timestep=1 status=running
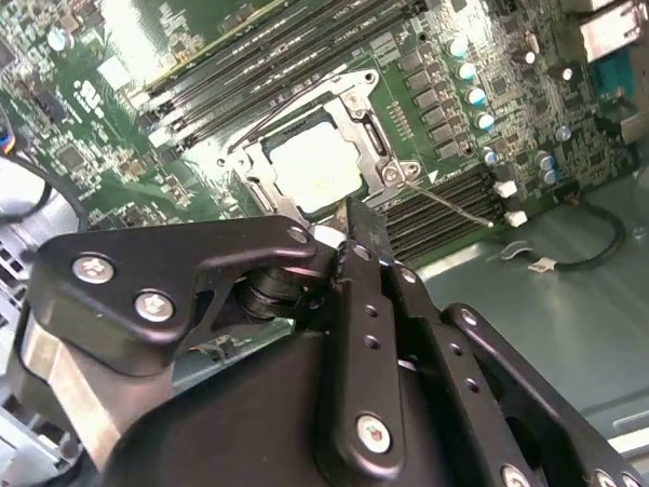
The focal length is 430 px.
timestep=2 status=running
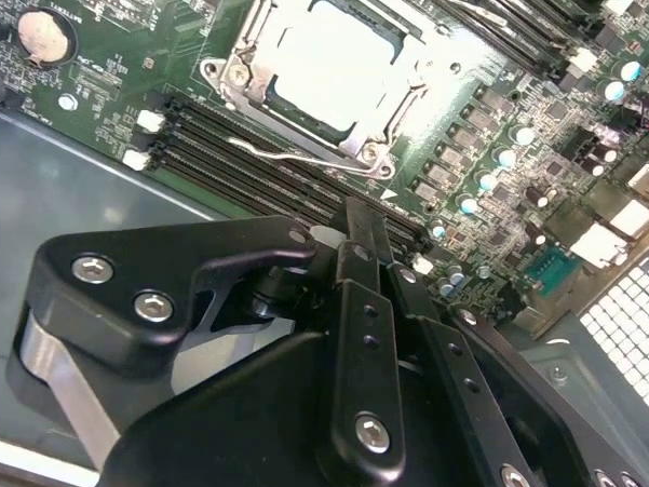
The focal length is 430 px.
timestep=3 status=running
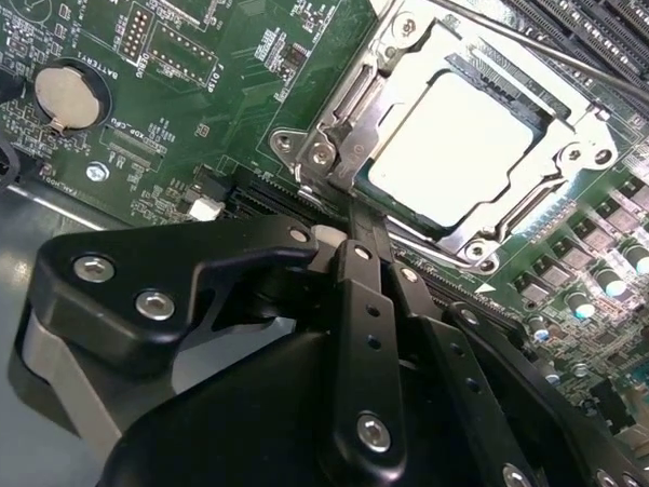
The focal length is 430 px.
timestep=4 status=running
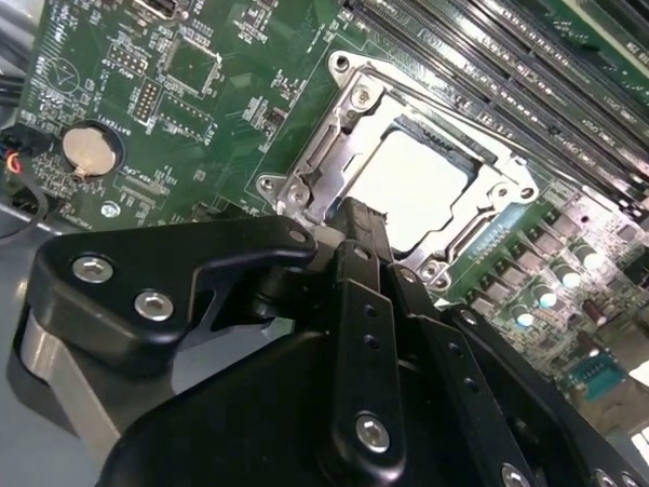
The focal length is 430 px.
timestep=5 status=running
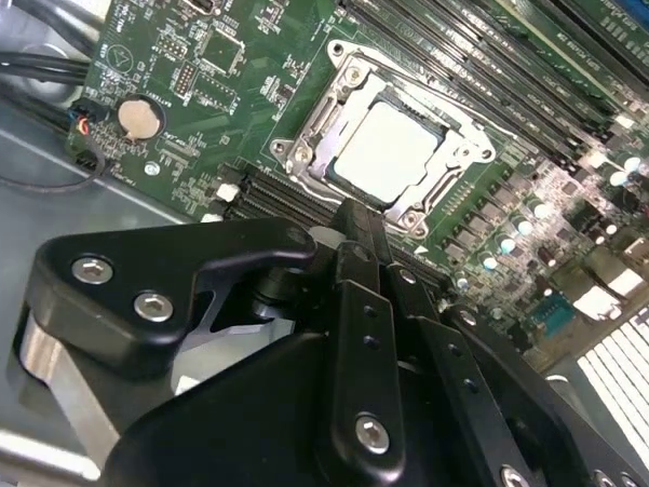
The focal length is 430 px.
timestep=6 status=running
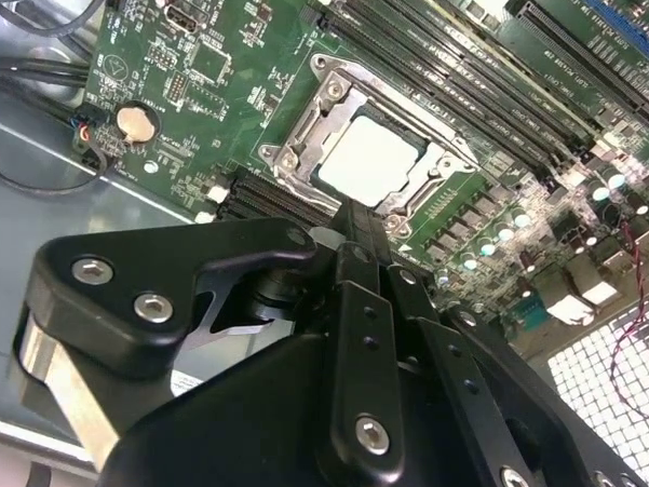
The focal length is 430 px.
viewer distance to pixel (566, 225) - 9.7 inches
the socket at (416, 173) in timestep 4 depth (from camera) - 6.7 inches
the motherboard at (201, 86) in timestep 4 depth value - 6.3 inches
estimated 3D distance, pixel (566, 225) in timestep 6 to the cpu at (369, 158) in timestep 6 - 4.9 inches
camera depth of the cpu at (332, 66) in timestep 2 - 7.3 inches
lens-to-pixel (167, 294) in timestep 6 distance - 2.9 inches
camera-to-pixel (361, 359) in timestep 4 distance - 3.0 inches
